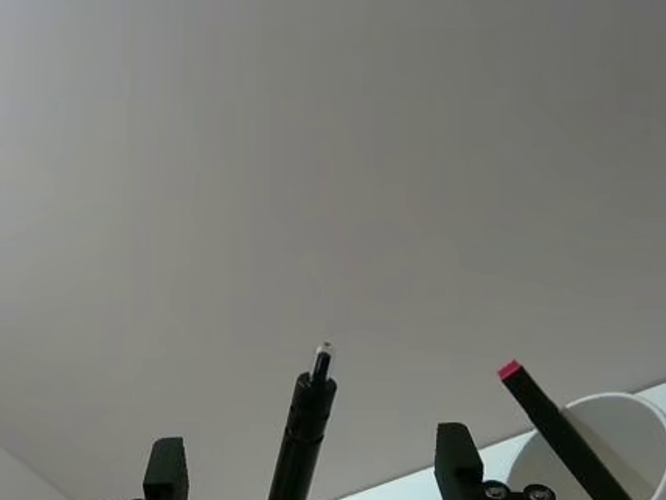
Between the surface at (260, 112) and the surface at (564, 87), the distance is 7.7 inches.
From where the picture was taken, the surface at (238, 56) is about 16.1 inches away.
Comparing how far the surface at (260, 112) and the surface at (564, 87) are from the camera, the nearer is the surface at (564, 87).
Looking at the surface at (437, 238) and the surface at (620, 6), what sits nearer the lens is the surface at (620, 6).
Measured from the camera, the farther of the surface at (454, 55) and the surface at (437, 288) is the surface at (437, 288).
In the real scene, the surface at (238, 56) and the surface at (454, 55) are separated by 5.5 inches, point to point.
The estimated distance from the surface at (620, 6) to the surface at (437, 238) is 7.0 inches.
